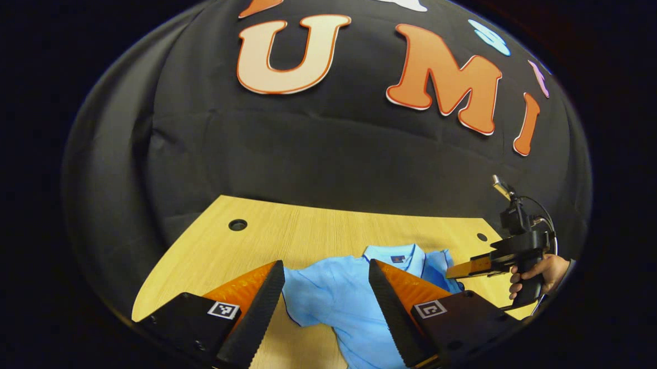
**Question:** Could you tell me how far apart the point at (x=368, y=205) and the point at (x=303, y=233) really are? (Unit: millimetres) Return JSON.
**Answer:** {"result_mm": 235}

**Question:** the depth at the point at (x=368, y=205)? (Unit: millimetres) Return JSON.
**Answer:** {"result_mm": 555}

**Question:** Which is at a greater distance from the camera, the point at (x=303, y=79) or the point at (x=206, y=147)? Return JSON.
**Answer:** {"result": "point at (x=206, y=147)"}

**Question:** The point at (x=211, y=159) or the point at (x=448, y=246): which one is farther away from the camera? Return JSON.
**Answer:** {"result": "point at (x=211, y=159)"}

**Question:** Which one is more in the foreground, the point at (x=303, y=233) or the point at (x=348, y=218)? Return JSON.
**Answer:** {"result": "point at (x=303, y=233)"}

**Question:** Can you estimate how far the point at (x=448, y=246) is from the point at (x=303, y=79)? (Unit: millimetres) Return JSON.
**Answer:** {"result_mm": 654}

